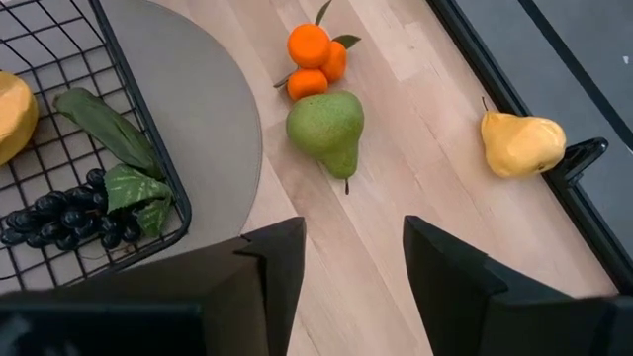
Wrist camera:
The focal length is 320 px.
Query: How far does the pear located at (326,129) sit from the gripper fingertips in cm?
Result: roughly 20.4 centimetres
